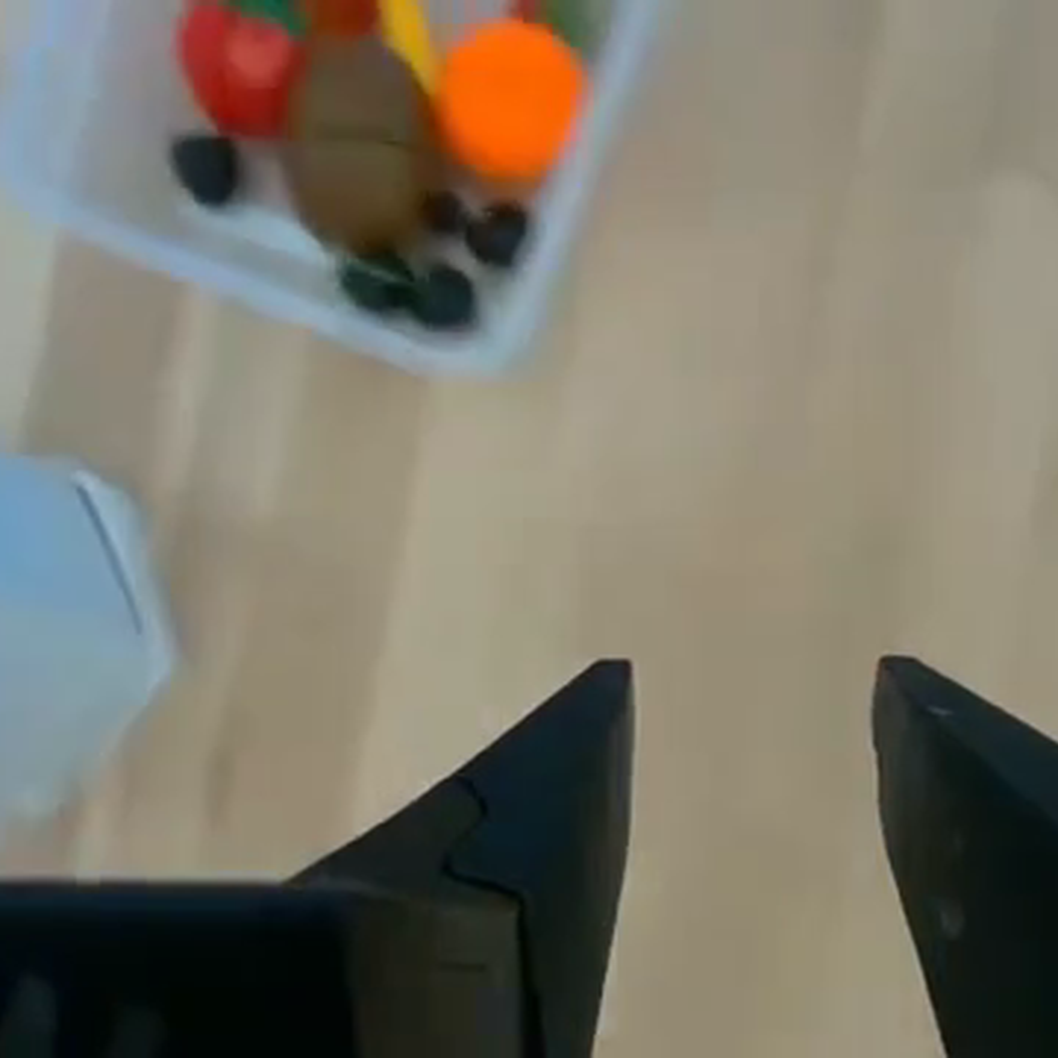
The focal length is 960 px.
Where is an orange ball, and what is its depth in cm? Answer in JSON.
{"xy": [506, 95], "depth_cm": 32.3}
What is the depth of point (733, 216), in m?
0.37
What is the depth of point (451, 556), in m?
0.37
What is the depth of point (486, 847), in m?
0.06
